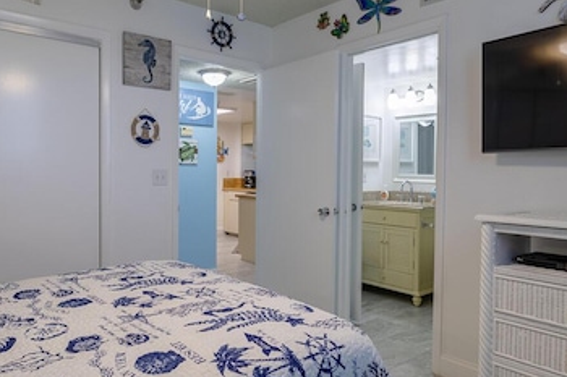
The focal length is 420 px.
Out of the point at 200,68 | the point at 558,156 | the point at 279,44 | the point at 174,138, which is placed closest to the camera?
the point at 558,156

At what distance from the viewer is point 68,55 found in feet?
8.55

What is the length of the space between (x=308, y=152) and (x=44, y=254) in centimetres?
199

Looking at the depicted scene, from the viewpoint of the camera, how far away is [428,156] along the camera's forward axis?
4.81 m

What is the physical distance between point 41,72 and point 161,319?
1.99 meters

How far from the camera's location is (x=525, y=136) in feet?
7.13

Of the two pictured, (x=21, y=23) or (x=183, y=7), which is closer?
(x=21, y=23)

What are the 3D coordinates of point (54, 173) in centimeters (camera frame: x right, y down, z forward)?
(-146, -9, 257)

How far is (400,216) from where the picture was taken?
4073mm

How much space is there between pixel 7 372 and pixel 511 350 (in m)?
1.93

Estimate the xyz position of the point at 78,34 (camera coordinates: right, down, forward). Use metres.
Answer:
(-1.32, -0.99, 2.62)

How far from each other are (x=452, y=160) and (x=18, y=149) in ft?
8.49

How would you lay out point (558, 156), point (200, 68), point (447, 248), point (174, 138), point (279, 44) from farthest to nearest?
1. point (200, 68)
2. point (279, 44)
3. point (174, 138)
4. point (447, 248)
5. point (558, 156)

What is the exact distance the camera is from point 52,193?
2.57m

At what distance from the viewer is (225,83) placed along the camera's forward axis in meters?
5.14

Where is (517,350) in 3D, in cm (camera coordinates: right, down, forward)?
(100, 70, 191)

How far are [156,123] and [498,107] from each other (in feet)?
7.03

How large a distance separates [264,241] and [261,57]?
5.30 ft

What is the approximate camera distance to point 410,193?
15.8 ft

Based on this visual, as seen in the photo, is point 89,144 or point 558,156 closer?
point 558,156

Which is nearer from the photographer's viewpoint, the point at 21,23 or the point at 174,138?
the point at 21,23

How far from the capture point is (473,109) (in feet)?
8.13

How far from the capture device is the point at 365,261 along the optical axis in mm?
4379
